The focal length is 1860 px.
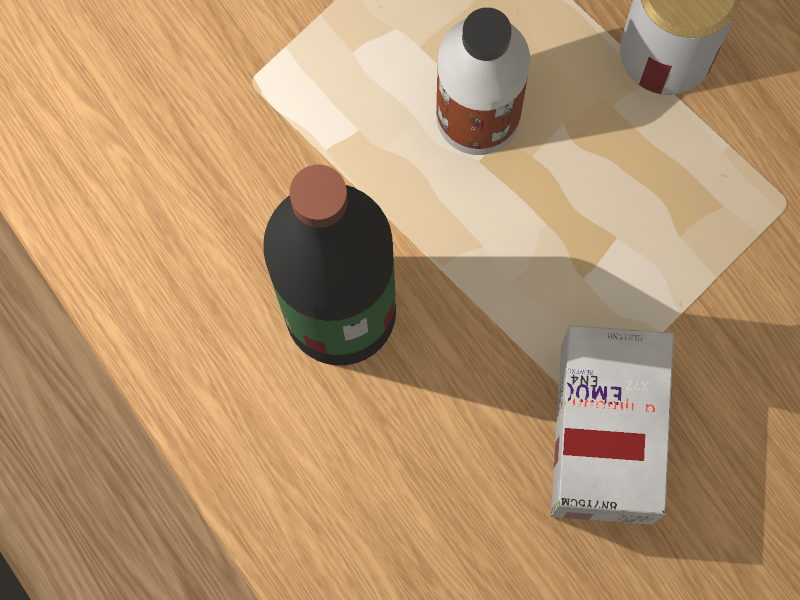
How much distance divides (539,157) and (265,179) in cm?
19.1

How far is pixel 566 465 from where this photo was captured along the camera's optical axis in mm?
1178

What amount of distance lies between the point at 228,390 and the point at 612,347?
263 millimetres

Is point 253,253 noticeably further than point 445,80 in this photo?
Yes

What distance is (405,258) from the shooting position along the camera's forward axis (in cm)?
127.9

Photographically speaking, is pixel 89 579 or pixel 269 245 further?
pixel 89 579

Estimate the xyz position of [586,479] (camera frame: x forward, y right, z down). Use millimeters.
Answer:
(1176, 118, 113)

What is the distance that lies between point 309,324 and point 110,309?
0.640ft

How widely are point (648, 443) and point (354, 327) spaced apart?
0.202 m

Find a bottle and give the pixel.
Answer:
(481, 82)

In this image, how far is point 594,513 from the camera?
3.929ft

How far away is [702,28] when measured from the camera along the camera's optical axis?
3.883ft

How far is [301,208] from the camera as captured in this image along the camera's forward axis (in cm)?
97.6

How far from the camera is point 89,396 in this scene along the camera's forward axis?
2.157 meters

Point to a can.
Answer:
(674, 41)

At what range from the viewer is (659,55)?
1230mm

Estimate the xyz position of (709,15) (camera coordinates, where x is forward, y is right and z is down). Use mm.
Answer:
(1185, 197, -181)

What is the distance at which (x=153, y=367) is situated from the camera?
1265 mm

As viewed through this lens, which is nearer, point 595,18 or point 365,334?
point 365,334
